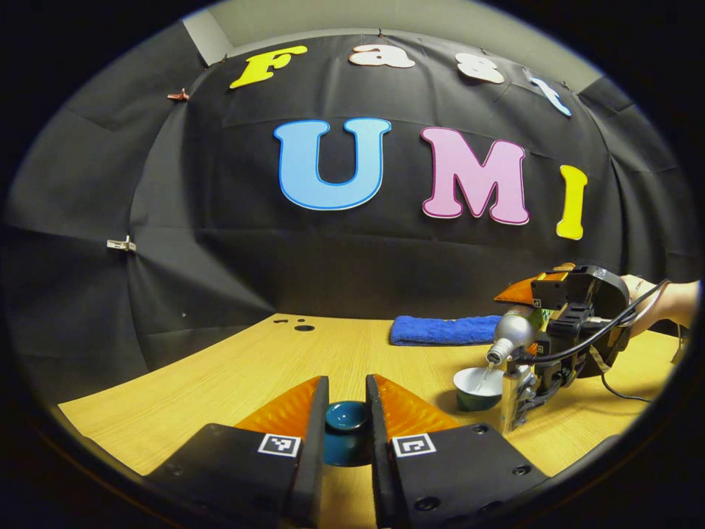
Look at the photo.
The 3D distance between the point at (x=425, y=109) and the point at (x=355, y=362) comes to 82.5 centimeters.
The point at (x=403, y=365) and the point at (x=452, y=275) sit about 38.3 centimeters from each other.
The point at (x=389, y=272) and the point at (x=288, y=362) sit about 40.7 centimeters from each other.
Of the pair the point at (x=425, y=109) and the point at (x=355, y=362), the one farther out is the point at (x=425, y=109).
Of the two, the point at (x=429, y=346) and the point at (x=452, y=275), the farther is the point at (x=452, y=275).
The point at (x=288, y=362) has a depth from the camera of 36.7 centimeters.
